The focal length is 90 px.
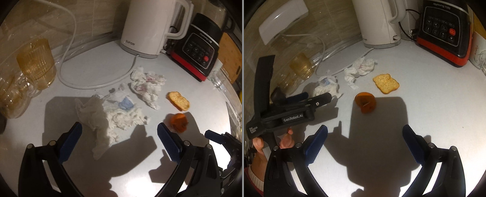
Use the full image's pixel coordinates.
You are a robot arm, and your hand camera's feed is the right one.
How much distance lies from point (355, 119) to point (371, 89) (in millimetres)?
67

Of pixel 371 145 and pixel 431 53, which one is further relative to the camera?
pixel 431 53

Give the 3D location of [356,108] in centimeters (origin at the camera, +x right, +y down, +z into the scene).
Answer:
(-1.5, 1.6, 17.2)

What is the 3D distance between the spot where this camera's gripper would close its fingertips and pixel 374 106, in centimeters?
3.9

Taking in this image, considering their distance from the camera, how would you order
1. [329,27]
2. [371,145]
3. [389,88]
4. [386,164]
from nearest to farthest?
[386,164] < [371,145] < [389,88] < [329,27]

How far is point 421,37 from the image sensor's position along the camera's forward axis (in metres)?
0.207

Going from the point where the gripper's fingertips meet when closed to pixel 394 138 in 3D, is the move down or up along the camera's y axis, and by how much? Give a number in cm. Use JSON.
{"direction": "down", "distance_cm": 2.1}

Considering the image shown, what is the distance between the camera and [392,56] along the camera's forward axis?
23.9 cm

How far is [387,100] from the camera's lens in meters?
0.165

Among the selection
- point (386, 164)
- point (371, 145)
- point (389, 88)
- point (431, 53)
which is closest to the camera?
point (386, 164)

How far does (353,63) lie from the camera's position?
0.249 metres

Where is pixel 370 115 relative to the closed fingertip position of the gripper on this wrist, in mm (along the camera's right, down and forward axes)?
(9, -10, 27)

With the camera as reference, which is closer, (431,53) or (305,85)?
(431,53)

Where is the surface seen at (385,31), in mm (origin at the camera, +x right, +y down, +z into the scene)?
(64, -208, 227)

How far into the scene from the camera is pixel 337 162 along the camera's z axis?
0.122 metres

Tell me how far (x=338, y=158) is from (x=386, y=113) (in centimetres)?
11.1

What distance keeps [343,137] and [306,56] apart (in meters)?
0.348

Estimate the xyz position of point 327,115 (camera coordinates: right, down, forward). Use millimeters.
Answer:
(-78, 32, 180)

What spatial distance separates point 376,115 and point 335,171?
0.391 feet

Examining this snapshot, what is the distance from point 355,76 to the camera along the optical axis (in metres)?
0.206

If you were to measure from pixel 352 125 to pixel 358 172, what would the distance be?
80 millimetres

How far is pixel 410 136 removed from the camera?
8.5 centimetres

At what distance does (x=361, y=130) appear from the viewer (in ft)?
0.479

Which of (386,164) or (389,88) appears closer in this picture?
(386,164)

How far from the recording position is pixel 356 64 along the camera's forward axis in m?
0.242

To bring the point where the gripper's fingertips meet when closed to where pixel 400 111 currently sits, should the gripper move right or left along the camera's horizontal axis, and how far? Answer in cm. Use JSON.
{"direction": "right", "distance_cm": 5.8}

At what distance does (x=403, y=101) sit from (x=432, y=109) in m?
0.056
